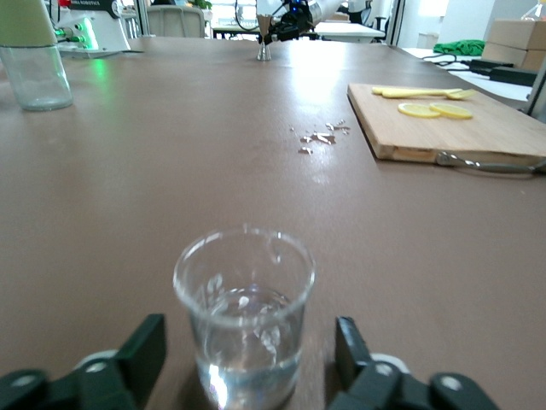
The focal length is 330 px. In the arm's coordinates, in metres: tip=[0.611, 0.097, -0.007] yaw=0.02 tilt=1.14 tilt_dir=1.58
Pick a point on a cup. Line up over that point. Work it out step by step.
Cup: at (243, 281)
Going straight down, the gripper lands at: (253, 326)
Gap right in the picture: about -0.006 m
Gap up in the picture: about 0.027 m
Picture right, in the arm's axes = (cos(yaw), sin(yaw)) = (cos(0.02), sin(0.02)) = (1.000, 0.020)
Picture up, in the arm's axes = (-sin(yaw), cos(yaw)) = (-0.020, 1.000)
Move = gap right * picture right + gap up * picture up = -0.006 * (1.000, 0.020) + 0.027 * (-0.020, 1.000) = (-0.007, 0.027) m
Goal = tip + move = (0.611, 0.097) + (-0.007, 0.027) = (0.604, 0.124) m
Distance to move = sqrt((-0.007)^2 + 0.027^2) = 0.028 m
Lined up before the move (within 0.02 m)? 0.028 >= 0.02, so no
